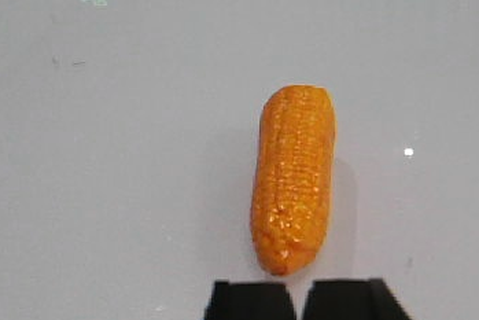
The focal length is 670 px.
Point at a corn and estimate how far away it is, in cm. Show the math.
Pixel: (298, 124)
Edge pixels: (255, 176), (329, 183)
Size in pixels = sqrt((329 - 255)**2 + (183 - 176)**2) = 74 px
Physical size ~ 3.7 cm
Depth = focal length * physical size / size in pixels = 670 * 3.7 / 74 = 33.5 cm
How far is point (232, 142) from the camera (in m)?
0.431
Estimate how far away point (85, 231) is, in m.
0.369
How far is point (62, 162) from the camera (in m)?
0.423
